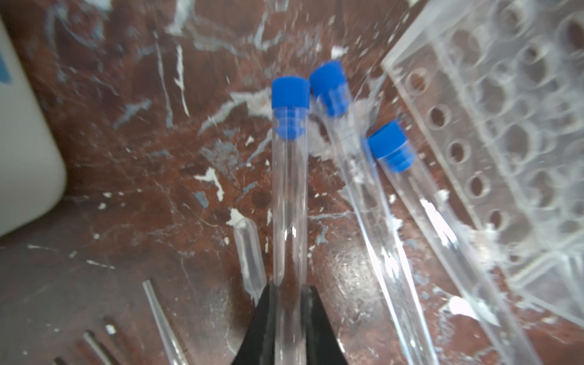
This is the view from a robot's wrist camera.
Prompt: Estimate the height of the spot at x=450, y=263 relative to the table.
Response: about 0.0 inches

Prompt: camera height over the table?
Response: about 4.1 inches

